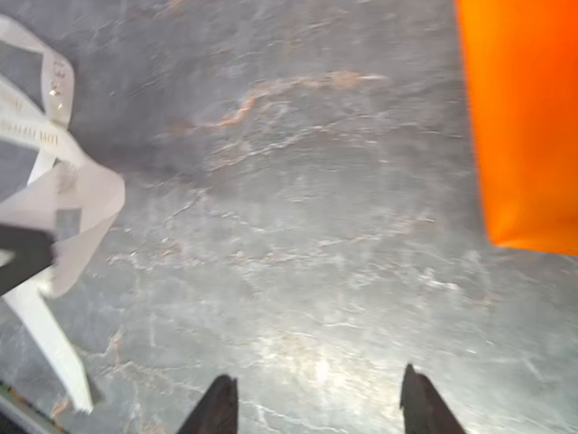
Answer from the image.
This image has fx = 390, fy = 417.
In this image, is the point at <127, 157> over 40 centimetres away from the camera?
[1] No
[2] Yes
[1]
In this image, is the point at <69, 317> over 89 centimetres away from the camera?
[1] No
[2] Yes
[1]
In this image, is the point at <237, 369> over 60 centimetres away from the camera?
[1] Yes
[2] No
[2]
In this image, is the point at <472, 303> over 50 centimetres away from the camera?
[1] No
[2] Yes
[1]
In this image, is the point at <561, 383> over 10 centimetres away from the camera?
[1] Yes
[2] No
[1]
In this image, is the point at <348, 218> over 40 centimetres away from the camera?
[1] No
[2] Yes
[1]
